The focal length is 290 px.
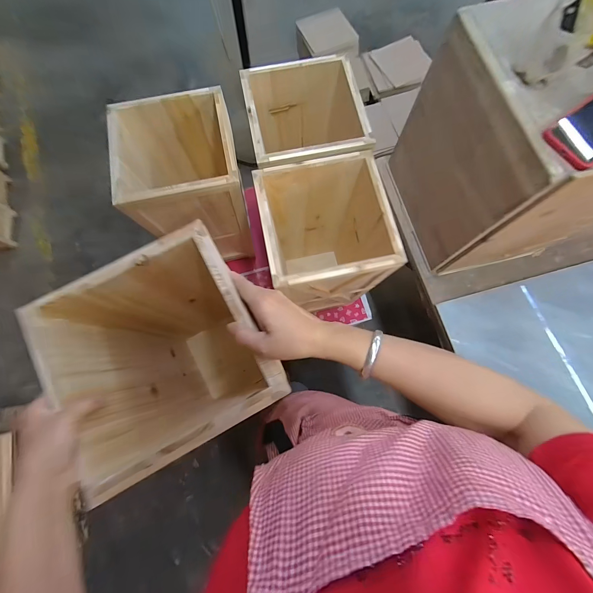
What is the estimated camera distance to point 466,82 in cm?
48.5

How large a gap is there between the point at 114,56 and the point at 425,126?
8.002ft

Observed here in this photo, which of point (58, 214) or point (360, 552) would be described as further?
point (58, 214)

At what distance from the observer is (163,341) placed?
0.638 meters

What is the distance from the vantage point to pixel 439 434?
0.250 m

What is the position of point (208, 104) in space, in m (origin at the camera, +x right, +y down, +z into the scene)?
(-0.204, -0.448, 0.666)

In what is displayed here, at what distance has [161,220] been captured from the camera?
0.659 meters

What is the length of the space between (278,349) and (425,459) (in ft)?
0.575

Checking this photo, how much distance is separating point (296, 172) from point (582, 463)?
583 millimetres

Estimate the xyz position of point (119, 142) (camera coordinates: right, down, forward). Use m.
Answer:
(-0.392, -0.340, 0.631)

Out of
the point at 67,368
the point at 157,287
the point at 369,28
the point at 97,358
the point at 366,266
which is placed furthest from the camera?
the point at 369,28

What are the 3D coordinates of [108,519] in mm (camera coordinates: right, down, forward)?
(-741, 877, 1125)

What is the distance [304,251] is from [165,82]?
5.413ft

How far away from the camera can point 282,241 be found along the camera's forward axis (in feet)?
2.681

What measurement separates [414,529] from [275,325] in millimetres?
215

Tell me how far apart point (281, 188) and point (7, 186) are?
1762mm

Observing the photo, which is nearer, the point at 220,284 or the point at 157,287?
the point at 220,284

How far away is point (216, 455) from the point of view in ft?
4.001

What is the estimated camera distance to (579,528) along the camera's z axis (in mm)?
168

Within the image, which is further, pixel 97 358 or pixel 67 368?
pixel 97 358

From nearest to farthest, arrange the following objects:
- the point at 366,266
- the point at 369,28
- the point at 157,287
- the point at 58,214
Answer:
1. the point at 157,287
2. the point at 366,266
3. the point at 58,214
4. the point at 369,28

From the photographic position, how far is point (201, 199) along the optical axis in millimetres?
649

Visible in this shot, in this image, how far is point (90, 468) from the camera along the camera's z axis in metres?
0.339
